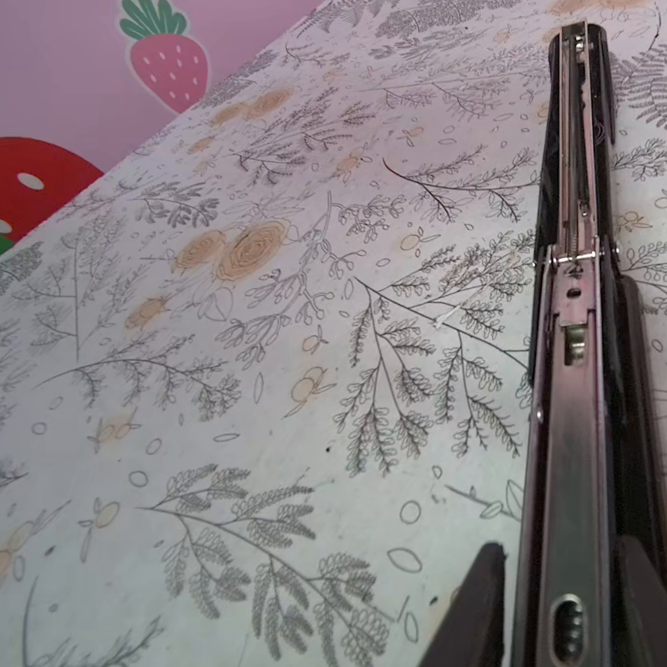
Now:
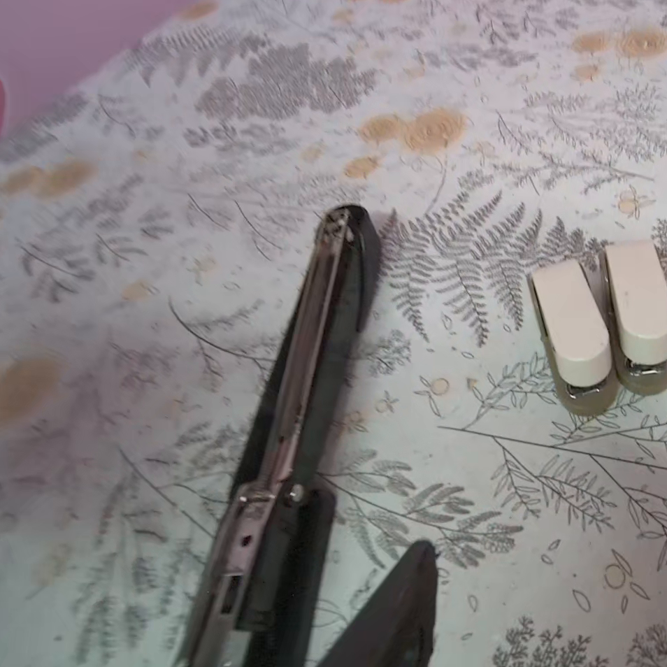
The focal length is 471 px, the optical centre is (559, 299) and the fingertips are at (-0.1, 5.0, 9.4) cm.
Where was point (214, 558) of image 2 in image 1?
[540, 316]
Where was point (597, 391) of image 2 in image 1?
out of view
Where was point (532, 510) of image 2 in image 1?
out of view
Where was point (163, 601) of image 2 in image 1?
[443, 408]
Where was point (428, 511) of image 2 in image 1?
out of view
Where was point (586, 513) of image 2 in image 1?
out of view
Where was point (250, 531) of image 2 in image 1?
[574, 286]
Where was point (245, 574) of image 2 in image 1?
[588, 323]
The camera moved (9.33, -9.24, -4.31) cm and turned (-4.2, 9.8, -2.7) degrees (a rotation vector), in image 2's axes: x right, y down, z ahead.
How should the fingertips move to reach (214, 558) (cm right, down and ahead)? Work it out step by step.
In image 1: (540, 316)
Lens distortion: small
With the camera's turn undone = (540, 316) rotated by (4.2, -9.8, 2.7) degrees = (458, 279)
Disparity in y = 279 − 558 = -279 px
Pixels from centre = 279 − 299 = -20 px
Depth = (focal length × move down − pixels from centre × move ahead) / disparity = (471 × (-9.24) − (-20) × (-4.31)) / (-279) = (-4352.04 − 86.2) / (-279) = -4438.24 / (-279) = 15.9 cm
Right of the camera ≈ -11.7 cm
Down from the camera ≈ 8.2 cm
From the fingertips = (right, down, depth) − fingertips = (-11.7, 8.2, 15.9) − (-0.1, 5.0, 9.4) = (-11.6, 3.2, 6.5) cm
Would closing now pinch that exact spot? no
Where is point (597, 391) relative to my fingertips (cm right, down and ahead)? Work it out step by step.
In image 1: out of view, so can't triangulate
Estimated depth ≈ 19.9 cm
Right of the camera ≈ 1.6 cm
Down from the camera ≈ 3.6 cm
From the fingertips = (right, down, depth) − fingertips = (1.6, 3.6, 19.9) − (-0.1, 5.0, 9.4) = (1.7, -1.4, 10.5) cm
Would closing now pinch that exact spot? no
